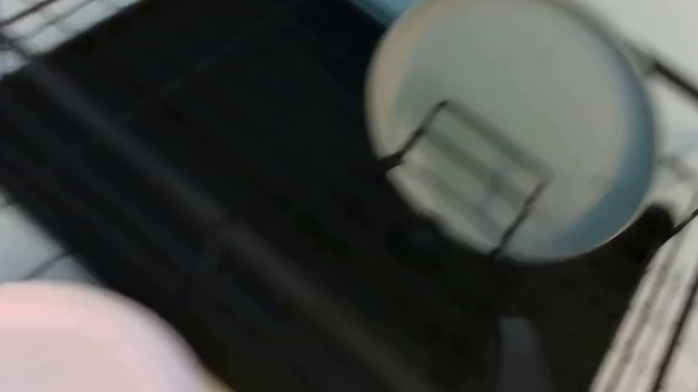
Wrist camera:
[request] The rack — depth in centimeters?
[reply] 50.0
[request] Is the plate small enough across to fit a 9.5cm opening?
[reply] No
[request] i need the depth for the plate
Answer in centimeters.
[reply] 51.2
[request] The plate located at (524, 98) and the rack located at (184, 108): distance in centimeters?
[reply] 23.3
